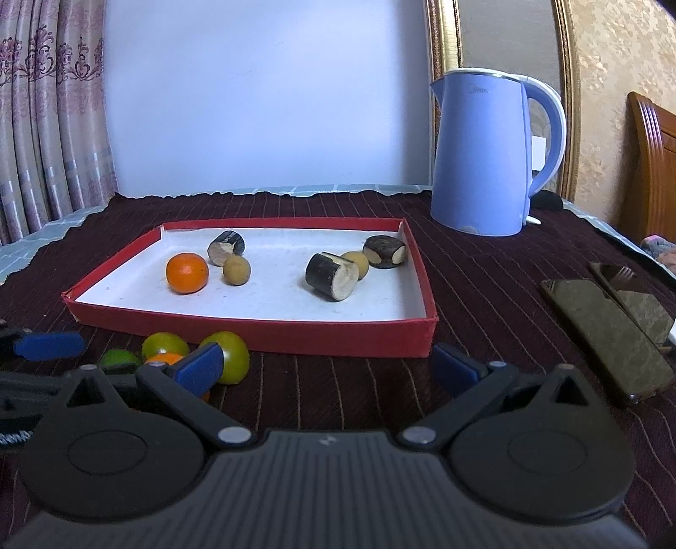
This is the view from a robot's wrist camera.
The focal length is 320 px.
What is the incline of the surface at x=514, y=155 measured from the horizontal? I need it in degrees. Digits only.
84

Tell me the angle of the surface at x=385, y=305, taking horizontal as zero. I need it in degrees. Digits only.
2

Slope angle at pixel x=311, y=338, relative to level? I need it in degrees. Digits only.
83

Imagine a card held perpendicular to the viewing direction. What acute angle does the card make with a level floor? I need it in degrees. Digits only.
61

